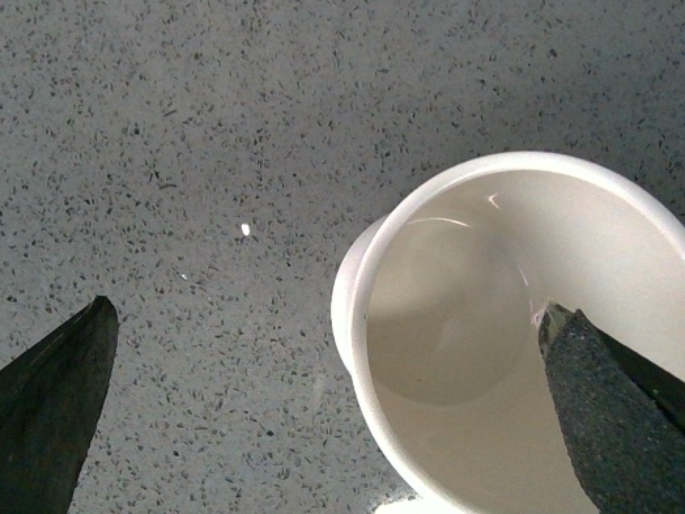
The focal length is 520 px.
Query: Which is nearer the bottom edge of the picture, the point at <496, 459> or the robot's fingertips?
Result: the point at <496, 459>
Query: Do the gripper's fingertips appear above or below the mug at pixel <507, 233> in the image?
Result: below
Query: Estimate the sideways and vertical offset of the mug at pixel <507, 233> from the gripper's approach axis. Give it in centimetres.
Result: right: 8.1; down: 4.0
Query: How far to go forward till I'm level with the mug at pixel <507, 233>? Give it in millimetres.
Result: 92
